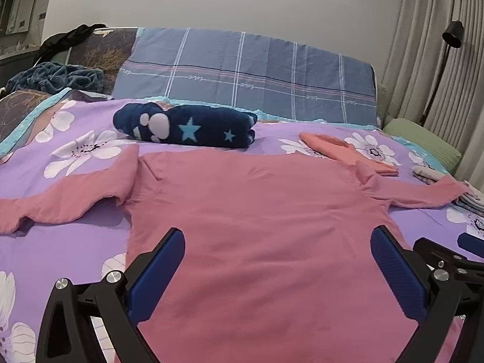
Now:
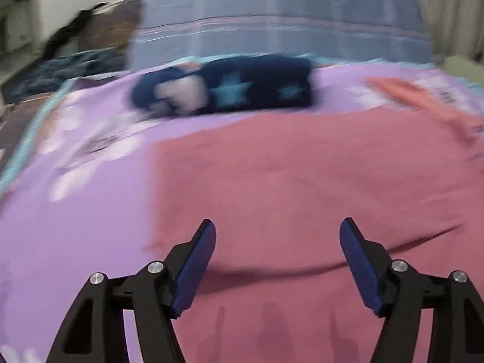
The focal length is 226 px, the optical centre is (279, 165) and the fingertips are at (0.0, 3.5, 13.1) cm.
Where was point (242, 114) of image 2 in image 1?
[193, 146]
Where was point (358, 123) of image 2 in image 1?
[275, 161]
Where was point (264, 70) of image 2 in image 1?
[212, 119]
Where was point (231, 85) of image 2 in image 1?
[187, 125]
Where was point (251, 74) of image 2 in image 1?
[202, 121]
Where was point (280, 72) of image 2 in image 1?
[225, 122]
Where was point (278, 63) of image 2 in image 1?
[227, 115]
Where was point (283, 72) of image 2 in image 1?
[228, 122]
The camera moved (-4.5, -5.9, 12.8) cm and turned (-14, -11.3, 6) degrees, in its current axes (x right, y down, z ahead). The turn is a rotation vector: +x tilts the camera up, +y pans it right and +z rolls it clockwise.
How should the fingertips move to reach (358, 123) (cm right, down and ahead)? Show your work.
Match in image 1: (275, 161)
Lens distortion: too large to triangulate
Estimated depth ≈ 30.3 cm
Right of the camera ≈ 11.2 cm
Down from the camera ≈ -5.9 cm
Offset = (right, down, depth) - fingertips = (11.2, -5.9, 30.3) - (0.0, 3.5, 13.1) = (11.2, -9.4, 17.2) cm
Between the fingers? no
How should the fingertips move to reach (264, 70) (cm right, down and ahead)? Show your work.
Match in image 1: (212, 119)
Lens distortion: too large to triangulate
Estimated depth ≈ 32.0 cm
Right of the camera ≈ -2.4 cm
Down from the camera ≈ -14.4 cm
Offset = (right, down, depth) - fingertips = (-2.4, -14.4, 32.0) - (0.0, 3.5, 13.1) = (-2.4, -17.9, 18.9) cm
Between the fingers? no
